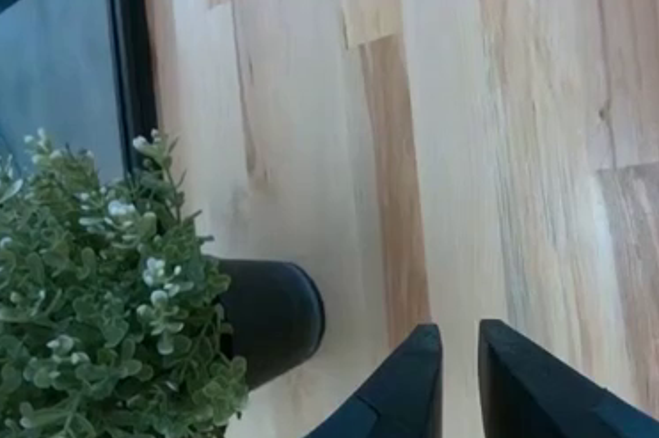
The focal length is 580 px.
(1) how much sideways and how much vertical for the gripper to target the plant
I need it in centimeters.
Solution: 13.5 centimeters left and 4.0 centimeters down
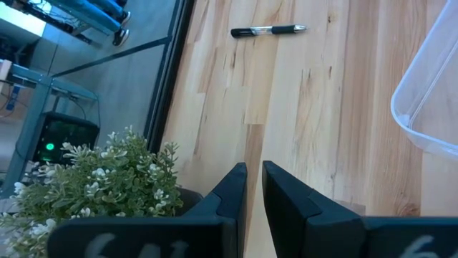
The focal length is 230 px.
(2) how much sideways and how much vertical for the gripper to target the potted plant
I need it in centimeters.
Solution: 11.8 centimeters left and 6.4 centimeters down
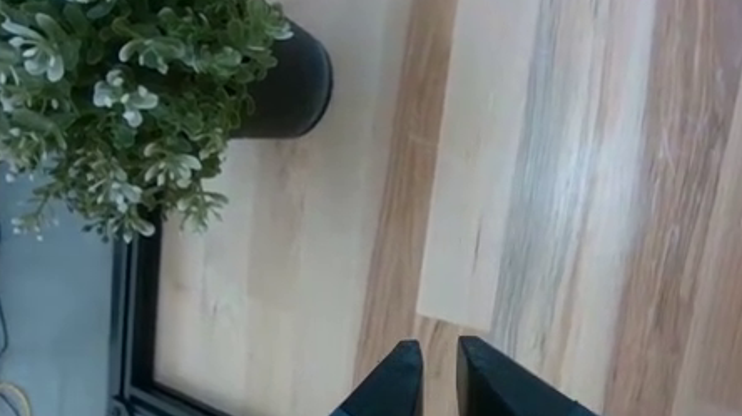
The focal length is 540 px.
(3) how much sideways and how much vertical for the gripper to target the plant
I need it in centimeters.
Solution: 9.5 centimeters left and 6.7 centimeters up
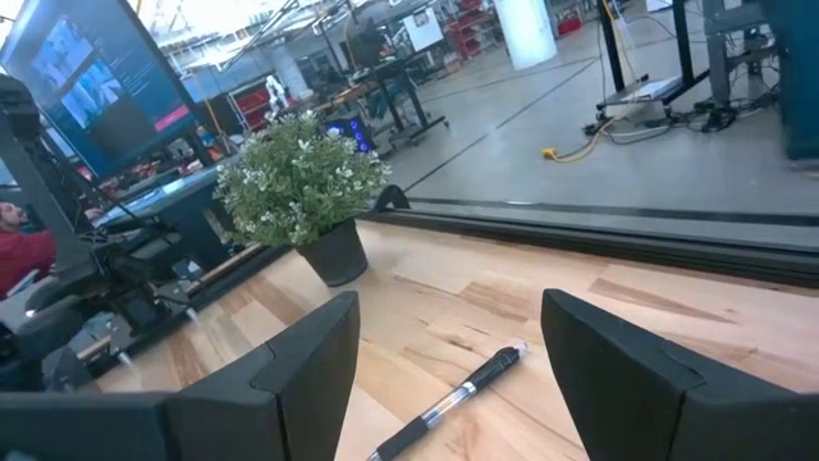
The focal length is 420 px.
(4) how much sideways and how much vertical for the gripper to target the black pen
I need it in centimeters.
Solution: 5.9 centimeters right and 14.1 centimeters down
